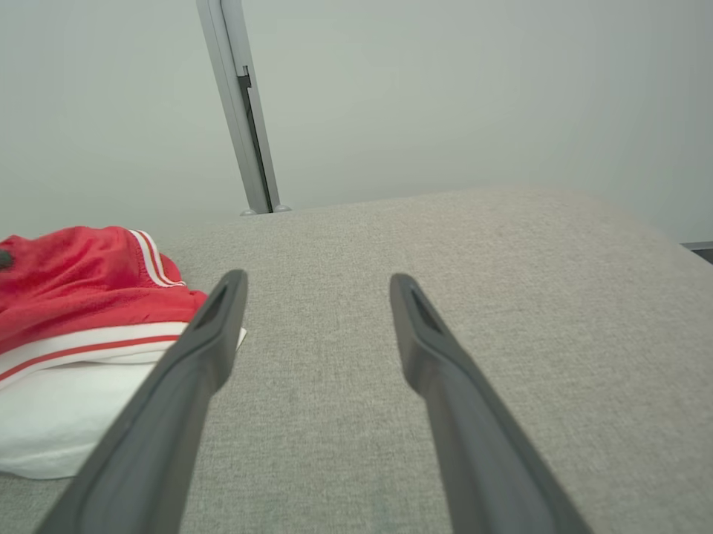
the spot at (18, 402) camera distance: 16.7 cm.
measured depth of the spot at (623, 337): 23.3 cm.
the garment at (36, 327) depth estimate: 18.6 cm.
